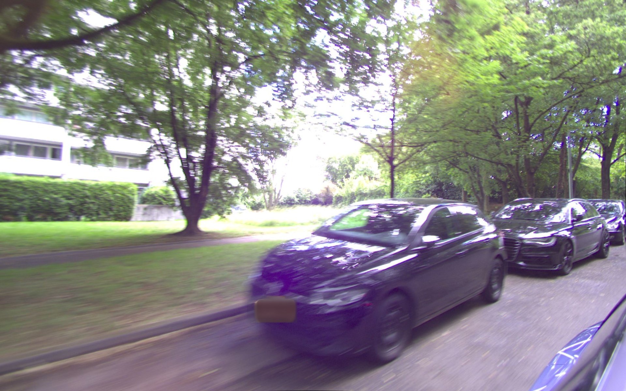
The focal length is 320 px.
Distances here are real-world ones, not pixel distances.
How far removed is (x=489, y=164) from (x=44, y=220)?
25278mm

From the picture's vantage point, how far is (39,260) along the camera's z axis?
26.2 feet

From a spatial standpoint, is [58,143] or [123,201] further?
[58,143]

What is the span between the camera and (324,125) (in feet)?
41.0

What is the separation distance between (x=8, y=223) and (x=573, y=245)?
23.0 metres

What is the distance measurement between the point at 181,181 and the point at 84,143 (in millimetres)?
4690

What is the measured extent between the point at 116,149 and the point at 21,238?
19.9 m

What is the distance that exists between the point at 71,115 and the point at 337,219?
727 inches

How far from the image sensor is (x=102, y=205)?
20.7m

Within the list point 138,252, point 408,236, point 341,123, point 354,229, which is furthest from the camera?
point 341,123

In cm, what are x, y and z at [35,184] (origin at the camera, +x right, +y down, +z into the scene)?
(-1595, -41, 1885)

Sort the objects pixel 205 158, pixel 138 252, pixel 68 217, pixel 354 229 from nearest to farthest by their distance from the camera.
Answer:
pixel 354 229
pixel 138 252
pixel 205 158
pixel 68 217

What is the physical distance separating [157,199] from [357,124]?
62.4 ft

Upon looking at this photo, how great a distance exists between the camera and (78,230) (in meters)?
14.1

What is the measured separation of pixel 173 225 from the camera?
16732 mm

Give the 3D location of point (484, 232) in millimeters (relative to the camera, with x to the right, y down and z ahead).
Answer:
(2429, 548, 4483)

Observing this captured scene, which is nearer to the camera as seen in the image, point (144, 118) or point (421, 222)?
point (421, 222)

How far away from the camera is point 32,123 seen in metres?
24.9

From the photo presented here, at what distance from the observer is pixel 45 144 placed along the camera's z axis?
26.5 metres

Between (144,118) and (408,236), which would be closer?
(408,236)

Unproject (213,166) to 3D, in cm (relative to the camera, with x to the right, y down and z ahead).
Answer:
(-398, -101, 1350)

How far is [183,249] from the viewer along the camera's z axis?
856cm

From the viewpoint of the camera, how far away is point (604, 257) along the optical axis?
7.73m
